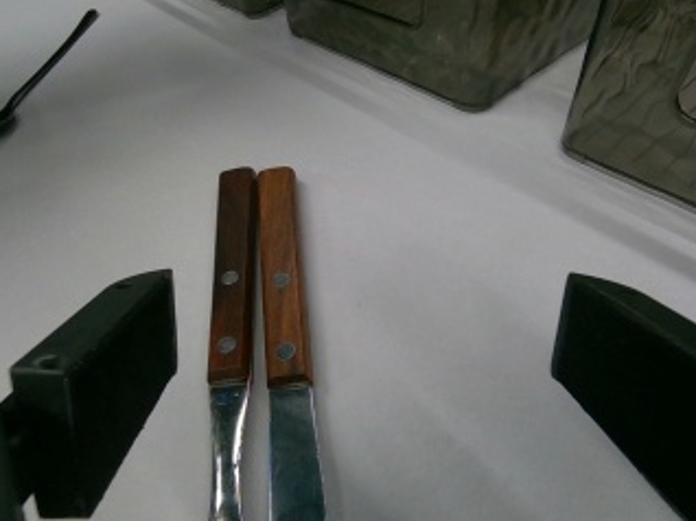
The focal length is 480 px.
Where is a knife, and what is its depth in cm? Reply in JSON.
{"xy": [235, 241], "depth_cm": 17.4}
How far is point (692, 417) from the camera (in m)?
0.06
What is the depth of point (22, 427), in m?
0.06
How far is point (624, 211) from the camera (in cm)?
17.2
